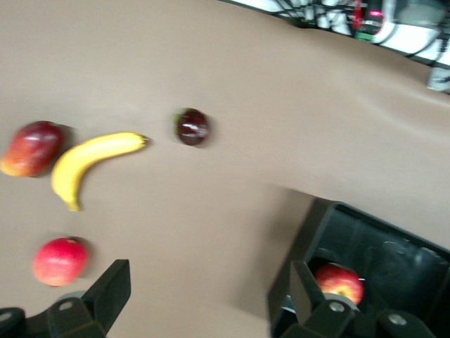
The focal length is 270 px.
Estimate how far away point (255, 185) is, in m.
0.501
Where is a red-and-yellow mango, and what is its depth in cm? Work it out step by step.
Location: (31, 147)
Edge pixels: (17, 176), (49, 121)
Size in the image = √((49 − 17)² + (176 − 121)²) = 64 px
Real size ≈ 10.8 cm
Distance = focal length × real size ÷ size in the image = 270 × 10.8 ÷ 64 = 45.6 cm
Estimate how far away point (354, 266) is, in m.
0.512
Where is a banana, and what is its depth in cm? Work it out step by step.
Location: (88, 162)
Edge pixels: (58, 195), (121, 132)
Size in the image = √((121 − 58)² + (195 − 132)²) = 89 px
Real size ≈ 16.1 cm
Distance = focal length × real size ÷ size in the image = 270 × 16.1 ÷ 89 = 48.8 cm
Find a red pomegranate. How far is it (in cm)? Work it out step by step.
Location: (60, 261)
Edge pixels: (38, 250), (81, 272)
Size in the image = √((81 − 38)² + (272 − 250)²) = 48 px
Real size ≈ 7.9 cm
Distance = focal length × real size ÷ size in the image = 270 × 7.9 ÷ 48 = 44.4 cm
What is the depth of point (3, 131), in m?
0.497
